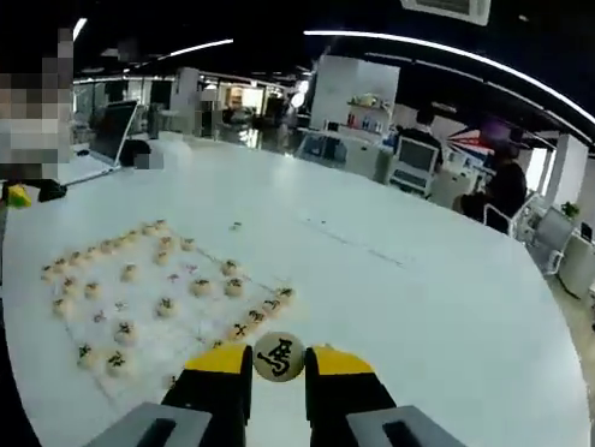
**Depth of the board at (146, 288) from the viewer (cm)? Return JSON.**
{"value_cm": 28}

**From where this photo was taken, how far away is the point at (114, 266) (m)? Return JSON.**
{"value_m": 0.30}

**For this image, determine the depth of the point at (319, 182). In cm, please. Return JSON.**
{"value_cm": 86}

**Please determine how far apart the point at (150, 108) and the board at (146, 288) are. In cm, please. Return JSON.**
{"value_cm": 145}

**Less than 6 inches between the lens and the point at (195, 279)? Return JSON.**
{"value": false}

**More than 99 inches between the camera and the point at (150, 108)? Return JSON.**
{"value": false}

